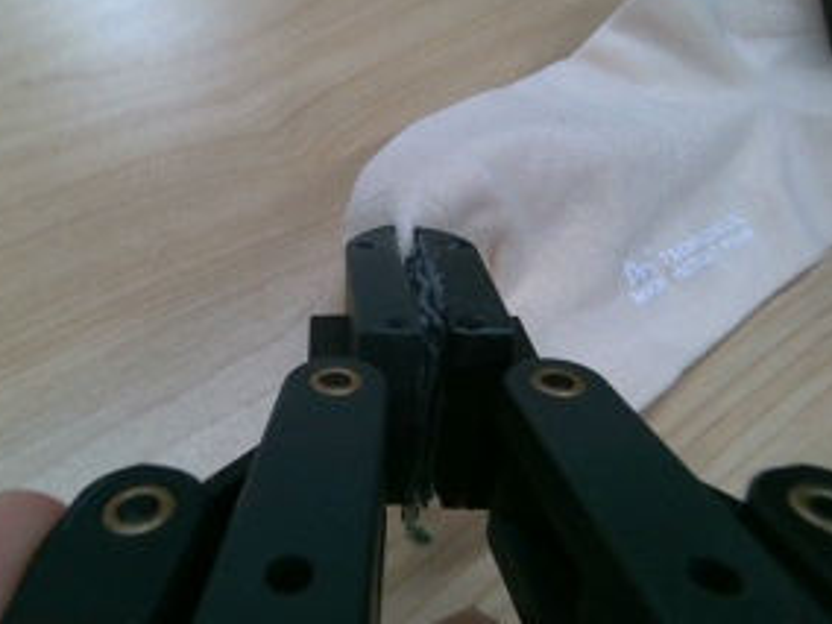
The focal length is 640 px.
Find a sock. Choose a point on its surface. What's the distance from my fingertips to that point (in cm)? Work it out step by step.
Where the fingertips would meet: pixel (397, 314), depth ≈ 11.4 cm
Sock: pixel (651, 177), depth ≈ 15.0 cm
Forward = object depth − fingertip depth = 15.0 − 11.4 = 3.6 cm
Right of the fingertips ≈ 6.3 cm
Down from the fingertips ≈ -3.0 cm
Straight-line distance = √(forward² + right² + down²) = √(3.6² + 6.3² + (-3.0)²) = 7.9 cm
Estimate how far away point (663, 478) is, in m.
0.059
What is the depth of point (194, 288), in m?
0.146
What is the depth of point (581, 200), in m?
0.141
